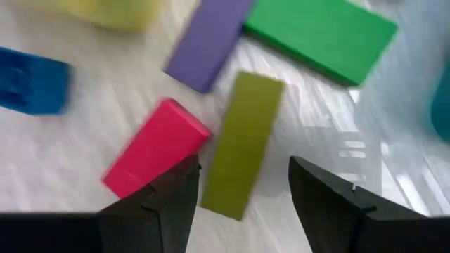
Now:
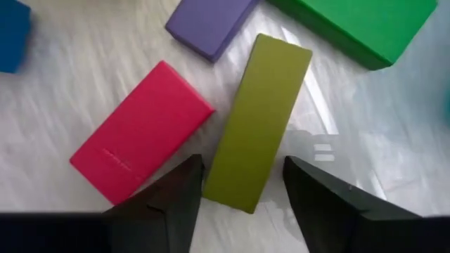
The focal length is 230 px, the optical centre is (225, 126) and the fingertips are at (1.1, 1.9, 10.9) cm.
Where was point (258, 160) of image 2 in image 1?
[244, 173]
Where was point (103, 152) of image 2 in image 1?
[127, 174]
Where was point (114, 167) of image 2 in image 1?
[135, 184]
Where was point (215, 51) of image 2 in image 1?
[203, 88]
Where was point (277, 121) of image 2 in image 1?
[258, 140]
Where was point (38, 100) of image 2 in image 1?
[77, 131]
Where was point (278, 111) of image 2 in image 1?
[258, 132]
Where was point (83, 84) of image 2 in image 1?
[107, 117]
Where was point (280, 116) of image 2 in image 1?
[261, 136]
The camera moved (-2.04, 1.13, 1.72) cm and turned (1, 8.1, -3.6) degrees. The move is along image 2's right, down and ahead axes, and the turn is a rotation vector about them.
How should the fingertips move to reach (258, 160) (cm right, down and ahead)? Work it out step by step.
Match in image 1: (244, 173)
Lens distortion: small
Without the rotation = (244, 173) rotated by (-1, -8.1, 3.6) degrees = (208, 177)
Disparity in x = 208 - 258 = -50 px
Pixels from centre = 208 - 225 = -17 px
Depth = (focal length * move right - pixels from centre * move ahead) / disparity = (230 * (-2.04) - (-17) * 1.72) / (-50) = (-469.2 - (-29.24)) / (-50) = -439.96 / (-50) = 8.8 cm
Right of the camera = (x - centre x) * depth / focal length = (258 - 225) * 8.8 / 230 = 1.3 cm
Down from the camera = (y - centre y) * depth / focal length = (160 - 126) * 8.8 / 230 = 1.3 cm
Offset = (right, down, depth) - fingertips = (1.3, 1.3, 8.8) - (1.1, 1.9, 10.9) = (0.2, -0.6, -2.1) cm
If I closed now, would that point be between the fingertips? maybe
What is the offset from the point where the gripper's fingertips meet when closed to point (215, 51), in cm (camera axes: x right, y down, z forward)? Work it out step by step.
Match in image 1: (203, 88)
Lens distortion: small
Without the rotation = (203, 88) rotated by (-1, -8.1, 3.6) degrees = (172, 89)
Disparity in x = 172 - 215 = -43 px
Pixels from centre = 172 - 225 = -53 px
Depth = (focal length * move right - pixels from centre * move ahead) / disparity = (230 * (-2.04) - (-53) * 1.72) / (-43) = (-469.2 - (-91.16)) / (-43) = -378.04 / (-43) = 8.8 cm
Right of the camera = (x - centre x) * depth / focal length = (215 - 225) * 8.8 / 230 = -0.4 cm
Down from the camera = (y - centre y) * depth / focal length = (51 - 126) * 8.8 / 230 = -2.9 cm
Offset = (right, down, depth) - fingertips = (-0.4, -2.9, 8.8) - (1.1, 1.9, 10.9) = (-1.5, -4.8, -2.1) cm
If I closed now, would that point be between the fingertips? no
